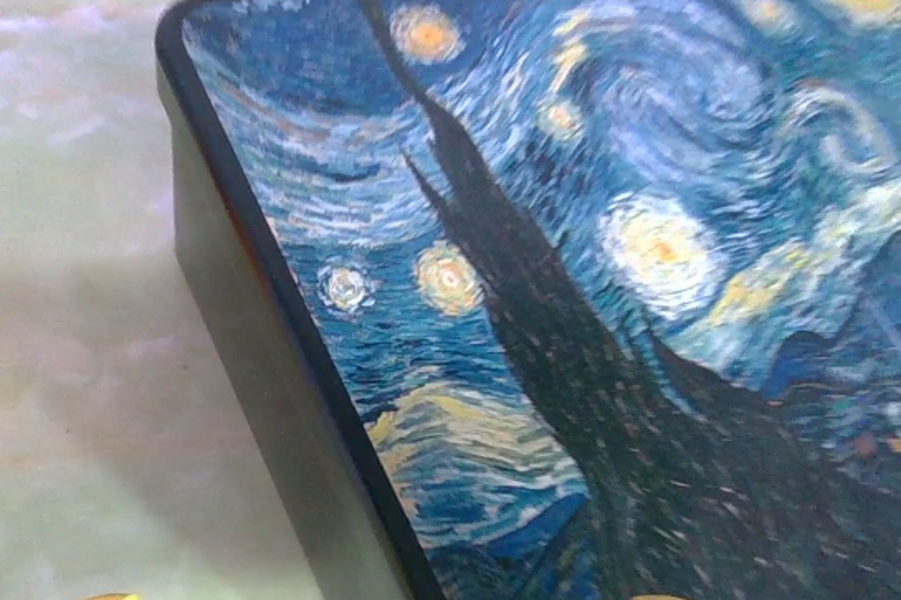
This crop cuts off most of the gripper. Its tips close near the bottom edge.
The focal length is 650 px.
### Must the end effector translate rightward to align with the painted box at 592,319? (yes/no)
Yes.

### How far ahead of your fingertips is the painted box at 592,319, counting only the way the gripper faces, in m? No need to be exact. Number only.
0.06

